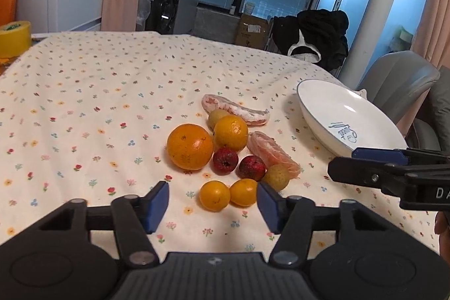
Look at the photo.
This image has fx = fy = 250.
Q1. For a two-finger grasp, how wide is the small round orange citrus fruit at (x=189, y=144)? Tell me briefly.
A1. Just about 4.1 cm.

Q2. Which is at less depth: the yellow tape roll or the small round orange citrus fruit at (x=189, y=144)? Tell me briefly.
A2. That would be the small round orange citrus fruit.

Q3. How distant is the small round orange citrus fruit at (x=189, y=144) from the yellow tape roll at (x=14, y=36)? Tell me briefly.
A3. roughly 39.5 cm

